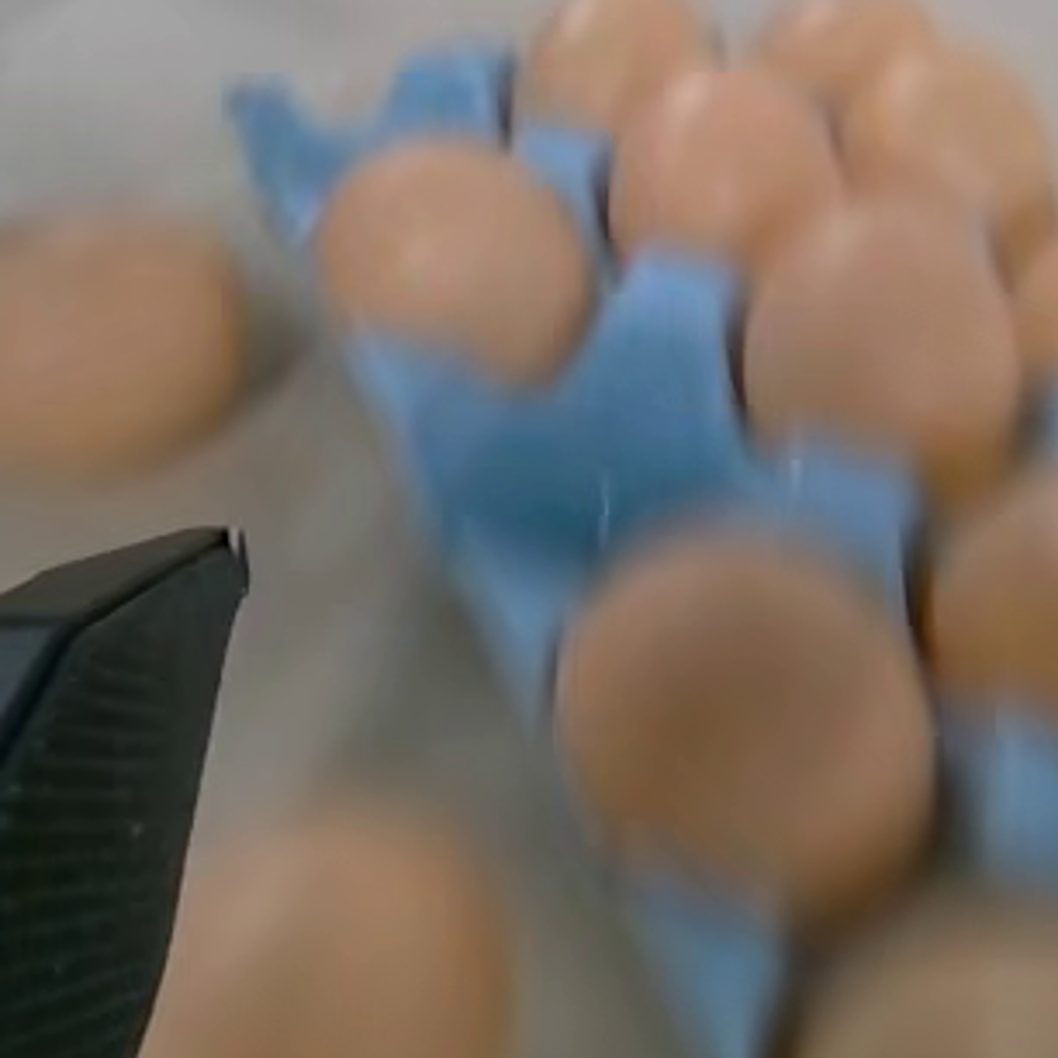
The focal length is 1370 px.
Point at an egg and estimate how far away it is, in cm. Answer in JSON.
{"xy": [745, 727], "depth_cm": 14.6}
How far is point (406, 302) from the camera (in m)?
0.194
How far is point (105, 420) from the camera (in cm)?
20.4
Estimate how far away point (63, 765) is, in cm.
6.9
